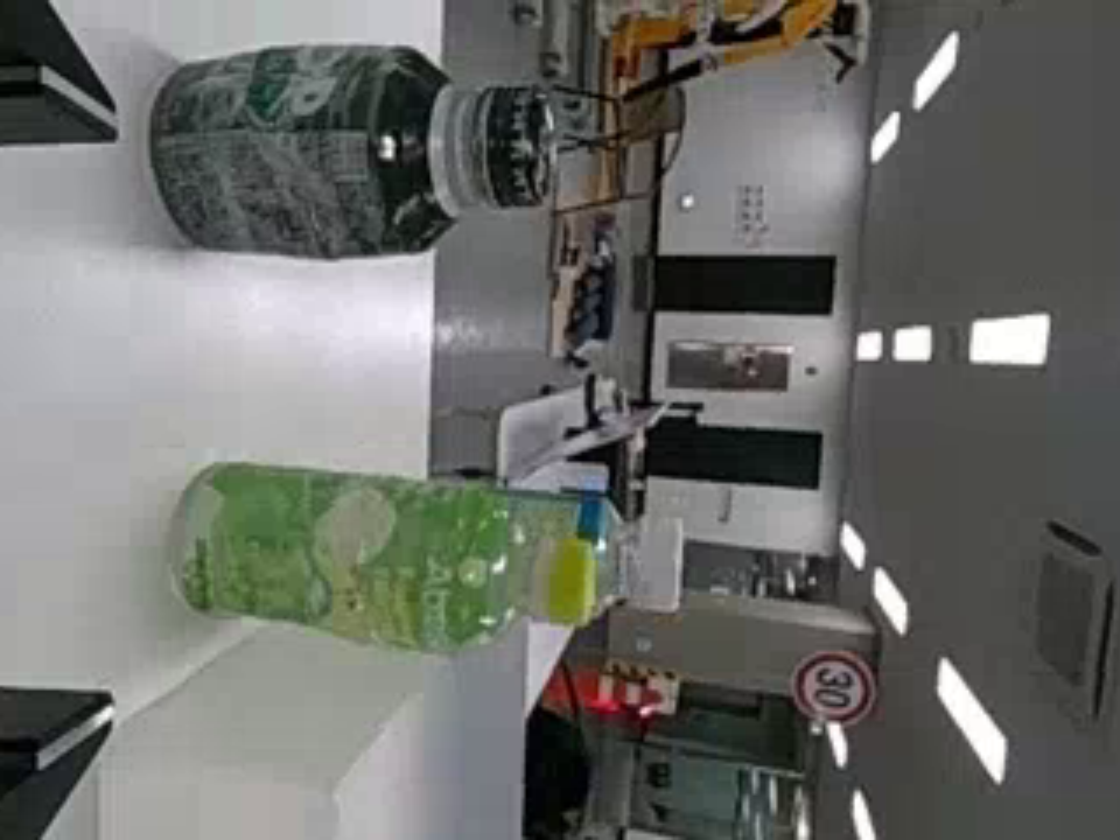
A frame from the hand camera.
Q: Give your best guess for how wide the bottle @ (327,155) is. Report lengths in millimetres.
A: Looks like 66 millimetres.
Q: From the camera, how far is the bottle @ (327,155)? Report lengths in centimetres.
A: I'd estimate 23.3 centimetres.
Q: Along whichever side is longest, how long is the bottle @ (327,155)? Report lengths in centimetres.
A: I'd guess 13.5 centimetres.
